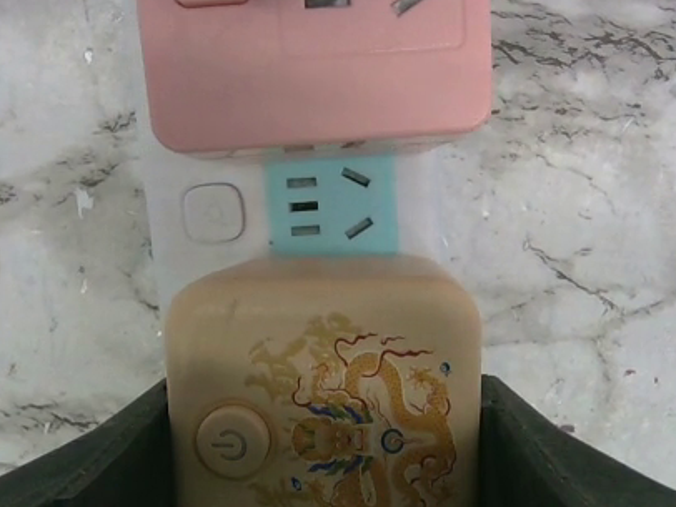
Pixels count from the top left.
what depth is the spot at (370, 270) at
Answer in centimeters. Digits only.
12.4
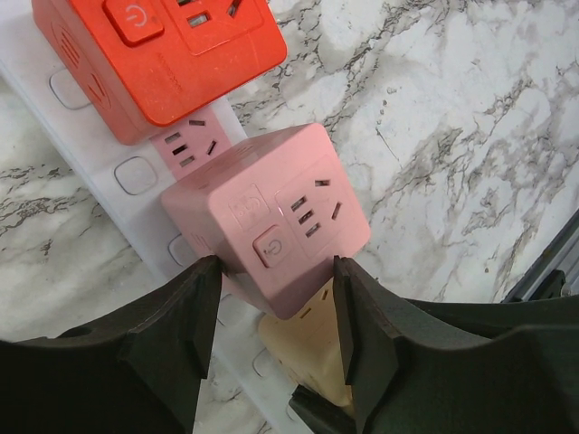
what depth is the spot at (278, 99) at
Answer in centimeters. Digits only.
22.8
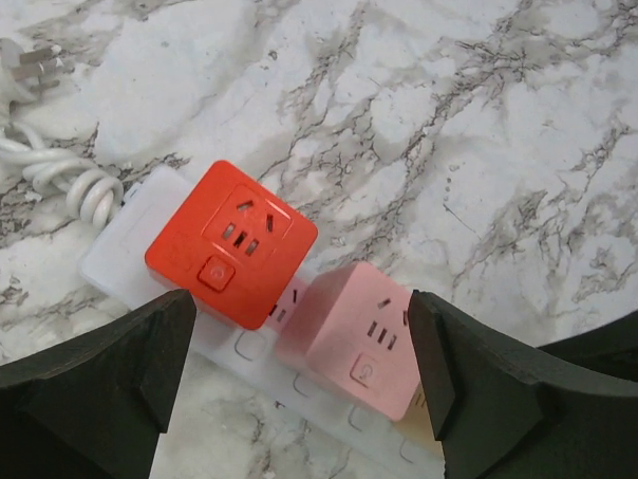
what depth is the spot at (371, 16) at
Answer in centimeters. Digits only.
34.2
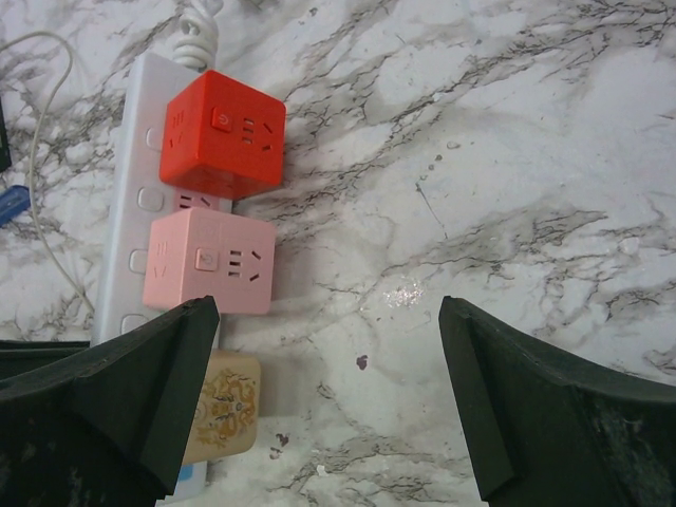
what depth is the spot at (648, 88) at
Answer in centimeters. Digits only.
23.9
